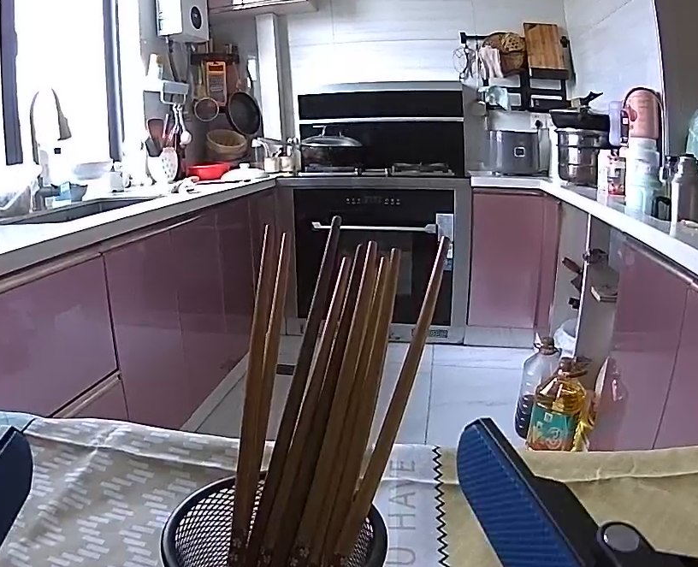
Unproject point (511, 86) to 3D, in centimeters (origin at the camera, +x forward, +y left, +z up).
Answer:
(256.0, -89.3, 101.7)

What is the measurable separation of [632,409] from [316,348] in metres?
1.130

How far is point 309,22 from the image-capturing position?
105.36 inches

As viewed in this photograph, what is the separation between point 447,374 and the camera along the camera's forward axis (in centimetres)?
217.9

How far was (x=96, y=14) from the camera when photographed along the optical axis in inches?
78.15

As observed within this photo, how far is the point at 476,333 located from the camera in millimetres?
2436

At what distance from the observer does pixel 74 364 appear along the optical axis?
1013 millimetres

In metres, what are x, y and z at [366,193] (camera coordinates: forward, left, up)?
(2.347, -0.085, 0.401)

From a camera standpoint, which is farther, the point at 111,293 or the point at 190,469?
the point at 111,293

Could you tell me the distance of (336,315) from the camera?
247mm

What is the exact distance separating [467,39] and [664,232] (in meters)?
2.021

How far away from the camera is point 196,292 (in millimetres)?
1656

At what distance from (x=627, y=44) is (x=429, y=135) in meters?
1.169

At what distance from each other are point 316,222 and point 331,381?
2.198 metres

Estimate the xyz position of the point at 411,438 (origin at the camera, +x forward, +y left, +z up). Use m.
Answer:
(1.712, -0.224, -0.514)

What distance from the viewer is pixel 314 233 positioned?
2.420 m

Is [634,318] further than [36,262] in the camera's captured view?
Yes

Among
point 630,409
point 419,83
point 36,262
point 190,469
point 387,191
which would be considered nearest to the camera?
point 190,469

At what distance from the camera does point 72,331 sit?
100.3 centimetres

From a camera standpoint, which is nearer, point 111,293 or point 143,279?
point 111,293

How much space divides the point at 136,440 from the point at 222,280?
152.2 cm

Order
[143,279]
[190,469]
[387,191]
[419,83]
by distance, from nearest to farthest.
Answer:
[190,469] < [143,279] < [387,191] < [419,83]

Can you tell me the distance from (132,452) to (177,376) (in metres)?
1.225
